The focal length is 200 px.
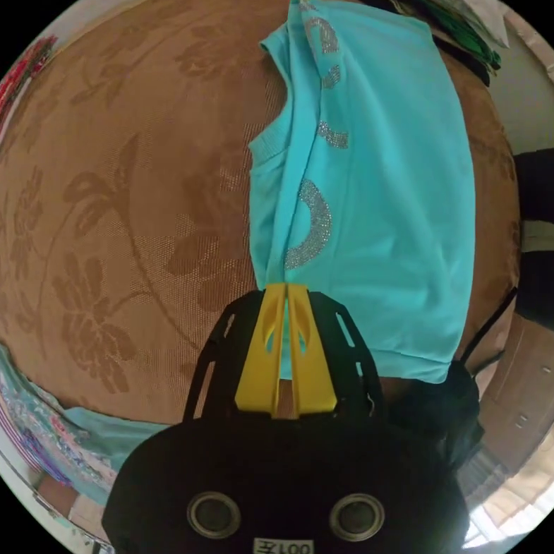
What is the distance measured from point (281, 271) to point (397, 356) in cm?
15.3

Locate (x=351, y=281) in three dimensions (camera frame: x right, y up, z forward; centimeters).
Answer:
(7.1, -0.3, 18.1)

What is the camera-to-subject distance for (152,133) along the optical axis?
0.172m

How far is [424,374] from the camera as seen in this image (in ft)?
0.575

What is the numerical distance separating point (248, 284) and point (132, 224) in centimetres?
15.1

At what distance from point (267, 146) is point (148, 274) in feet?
0.592

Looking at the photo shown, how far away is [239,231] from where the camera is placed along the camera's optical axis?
7.68 inches

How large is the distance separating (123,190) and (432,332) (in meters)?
0.383

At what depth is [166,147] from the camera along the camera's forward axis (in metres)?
0.176

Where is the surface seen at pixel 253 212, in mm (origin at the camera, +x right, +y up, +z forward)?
(-22, 60, 180)

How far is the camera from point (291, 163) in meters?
0.163

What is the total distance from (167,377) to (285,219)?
0.234 m

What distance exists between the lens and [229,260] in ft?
0.652

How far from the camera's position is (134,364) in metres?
0.209

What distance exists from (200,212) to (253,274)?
0.085 meters

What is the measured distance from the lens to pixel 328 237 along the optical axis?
18.1 centimetres

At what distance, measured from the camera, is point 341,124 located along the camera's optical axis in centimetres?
16.1

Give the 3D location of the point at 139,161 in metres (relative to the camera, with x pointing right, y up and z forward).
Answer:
(-0.159, 0.134, 0.176)
